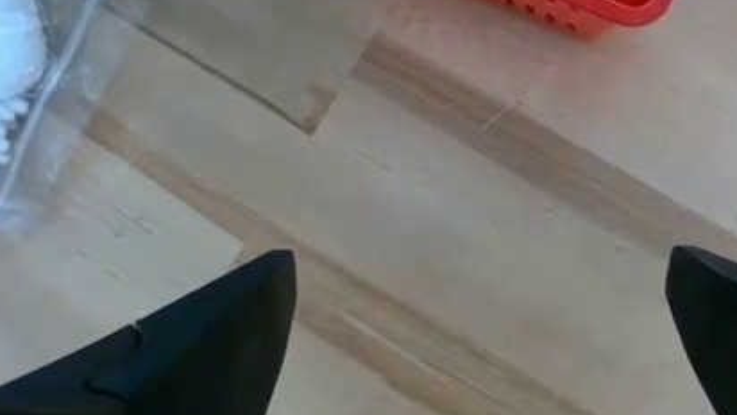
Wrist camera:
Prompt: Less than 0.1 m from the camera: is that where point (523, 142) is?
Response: no

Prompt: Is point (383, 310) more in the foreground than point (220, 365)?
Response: no

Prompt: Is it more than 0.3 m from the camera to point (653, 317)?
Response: no

